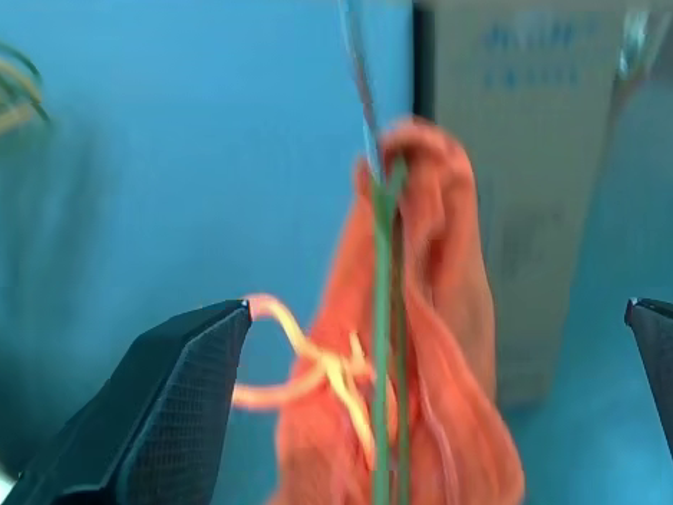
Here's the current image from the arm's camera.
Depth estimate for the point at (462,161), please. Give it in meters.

about 0.119 m

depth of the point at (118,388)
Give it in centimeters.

about 7.3 cm

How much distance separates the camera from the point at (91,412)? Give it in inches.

about 2.8 in

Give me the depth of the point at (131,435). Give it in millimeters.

about 66 mm

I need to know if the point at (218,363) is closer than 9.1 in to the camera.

yes

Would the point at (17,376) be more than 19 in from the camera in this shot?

yes

